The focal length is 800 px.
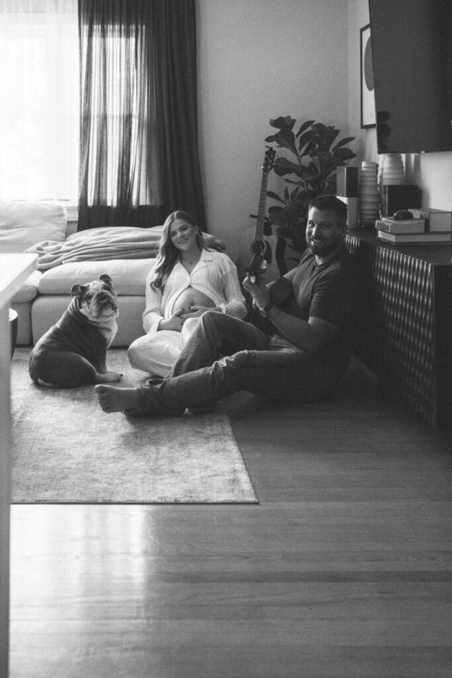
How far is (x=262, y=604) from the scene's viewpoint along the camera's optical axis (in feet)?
6.11

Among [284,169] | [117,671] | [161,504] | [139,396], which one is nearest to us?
[117,671]

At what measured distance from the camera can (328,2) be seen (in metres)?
5.91

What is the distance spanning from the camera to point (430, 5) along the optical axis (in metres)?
3.30

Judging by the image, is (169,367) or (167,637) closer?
(167,637)

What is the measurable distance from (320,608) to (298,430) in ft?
4.59

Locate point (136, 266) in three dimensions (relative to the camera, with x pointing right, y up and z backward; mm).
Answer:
(-548, 444, -4914)

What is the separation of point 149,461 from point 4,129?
3967mm

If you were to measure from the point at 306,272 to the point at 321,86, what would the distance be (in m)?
2.85

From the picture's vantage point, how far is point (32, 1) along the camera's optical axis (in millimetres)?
5793

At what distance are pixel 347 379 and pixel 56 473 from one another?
178 centimetres

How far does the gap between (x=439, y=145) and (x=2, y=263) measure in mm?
2568

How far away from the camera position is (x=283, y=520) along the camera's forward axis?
92.7 inches

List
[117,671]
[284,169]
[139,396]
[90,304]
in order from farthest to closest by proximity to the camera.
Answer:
[284,169] → [90,304] → [139,396] → [117,671]

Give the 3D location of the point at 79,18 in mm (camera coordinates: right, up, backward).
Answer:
(-1054, 2301, -5750)

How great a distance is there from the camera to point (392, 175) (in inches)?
170

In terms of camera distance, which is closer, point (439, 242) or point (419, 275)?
point (419, 275)

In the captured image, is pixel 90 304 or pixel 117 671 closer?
pixel 117 671

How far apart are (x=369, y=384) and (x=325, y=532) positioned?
1720 millimetres

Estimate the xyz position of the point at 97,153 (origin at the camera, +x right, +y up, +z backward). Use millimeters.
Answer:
(-947, 1364, -5910)

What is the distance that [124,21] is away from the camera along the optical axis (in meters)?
5.78

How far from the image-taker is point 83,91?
19.1 feet

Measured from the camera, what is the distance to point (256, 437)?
124 inches
